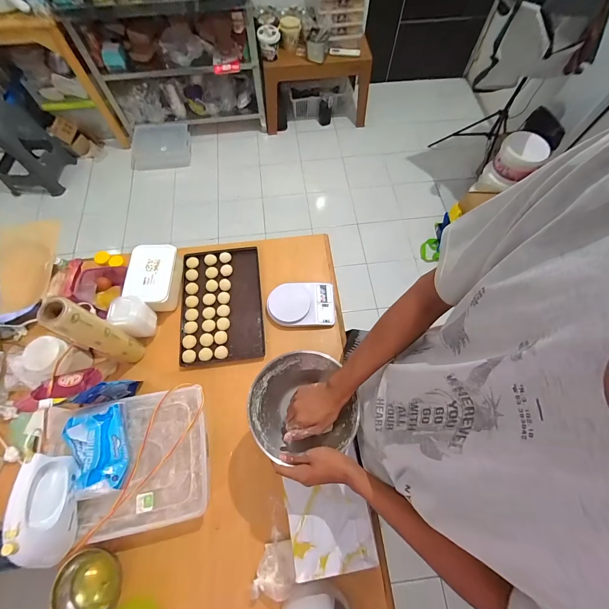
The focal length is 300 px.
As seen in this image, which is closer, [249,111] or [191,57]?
[191,57]

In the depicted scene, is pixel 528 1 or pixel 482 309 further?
pixel 528 1

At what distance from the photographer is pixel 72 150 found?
217.4cm

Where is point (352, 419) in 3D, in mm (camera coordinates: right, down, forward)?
(97, 233, 606)

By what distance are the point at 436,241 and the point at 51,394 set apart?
1.903m

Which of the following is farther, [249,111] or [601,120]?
[249,111]

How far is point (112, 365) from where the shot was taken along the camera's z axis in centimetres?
85.5

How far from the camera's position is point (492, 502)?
0.853 feet

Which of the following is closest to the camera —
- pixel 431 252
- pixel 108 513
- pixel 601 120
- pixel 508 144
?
pixel 108 513

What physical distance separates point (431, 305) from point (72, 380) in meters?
0.781

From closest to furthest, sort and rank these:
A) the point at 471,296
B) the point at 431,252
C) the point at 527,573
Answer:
the point at 527,573 < the point at 471,296 < the point at 431,252

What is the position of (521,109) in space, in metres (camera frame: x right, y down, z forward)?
(1.219, -1.095, 1.687)

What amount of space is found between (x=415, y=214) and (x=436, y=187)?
0.245 m

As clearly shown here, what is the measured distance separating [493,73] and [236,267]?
1.499 meters

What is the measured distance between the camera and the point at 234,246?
0.982 metres

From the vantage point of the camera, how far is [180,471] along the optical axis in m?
0.681

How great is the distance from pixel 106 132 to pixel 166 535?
2.664 m

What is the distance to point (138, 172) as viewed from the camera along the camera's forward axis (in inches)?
84.03

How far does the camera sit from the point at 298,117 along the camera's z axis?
2279 millimetres

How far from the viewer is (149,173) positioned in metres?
2.161

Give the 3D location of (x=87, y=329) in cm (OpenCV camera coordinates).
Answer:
(-46.5, 5.3, 64.2)

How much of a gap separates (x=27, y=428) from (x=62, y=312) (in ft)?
1.301

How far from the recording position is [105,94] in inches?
79.16
